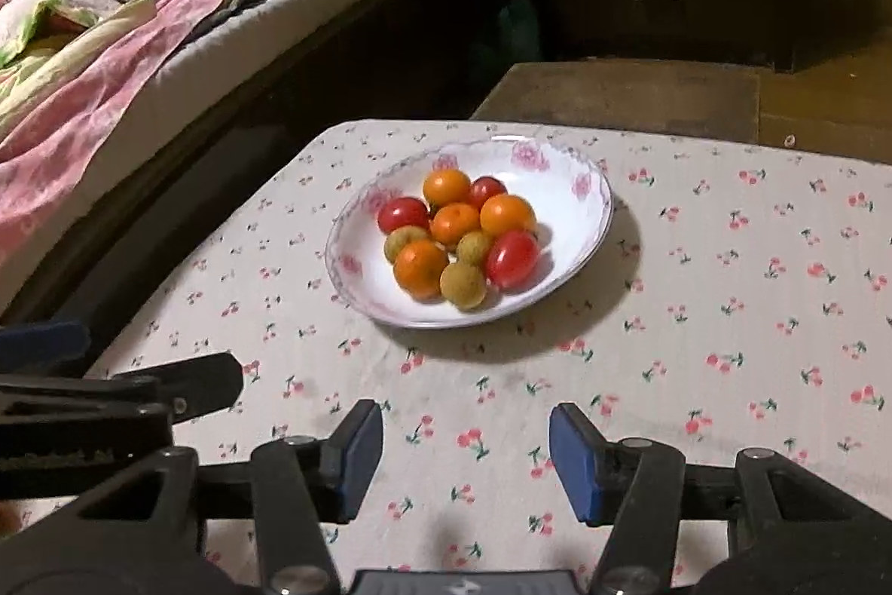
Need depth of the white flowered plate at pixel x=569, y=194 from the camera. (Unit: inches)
14.6 inches.
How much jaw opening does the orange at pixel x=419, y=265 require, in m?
0.029 metres.
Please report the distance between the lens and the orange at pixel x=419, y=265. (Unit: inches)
13.1 inches.
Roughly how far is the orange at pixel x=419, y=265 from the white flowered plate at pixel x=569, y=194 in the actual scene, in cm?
11.7 centimetres.
